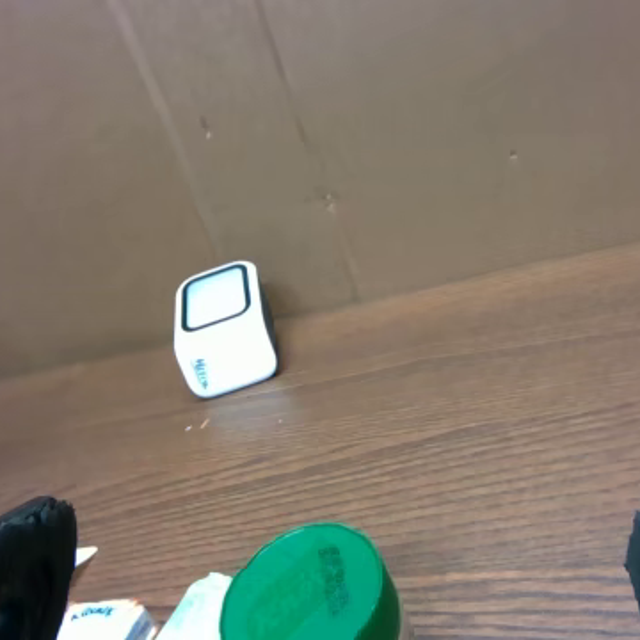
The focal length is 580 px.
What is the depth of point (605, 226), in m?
0.579
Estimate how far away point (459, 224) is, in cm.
60.3
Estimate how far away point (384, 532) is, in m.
0.343
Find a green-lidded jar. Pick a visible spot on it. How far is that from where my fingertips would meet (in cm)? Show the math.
Where the fingertips would meet: pixel (354, 529), depth: about 9.5 cm
Green-lidded jar: pixel (312, 592), depth: about 21.8 cm
Ahead = object depth - fingertip depth = 21.8 - 9.5 = 12.3 cm
Right of the fingertips: about -1.6 cm
Down from the fingertips: about 7.0 cm
Distance = sqrt(ahead^2 + right^2 + down^2) = sqrt(12.3^2 + (-1.6)^2 + 7.0^2) = 14.2 cm
